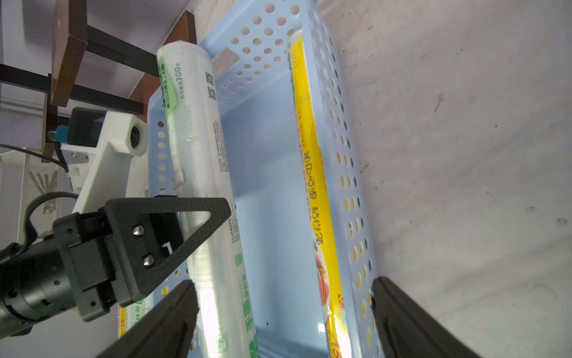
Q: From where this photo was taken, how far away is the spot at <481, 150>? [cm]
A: 13.0
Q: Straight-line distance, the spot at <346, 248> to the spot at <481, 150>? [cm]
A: 11.4
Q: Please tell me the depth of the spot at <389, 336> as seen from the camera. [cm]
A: 8.1
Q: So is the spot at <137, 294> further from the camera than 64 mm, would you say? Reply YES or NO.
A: YES.
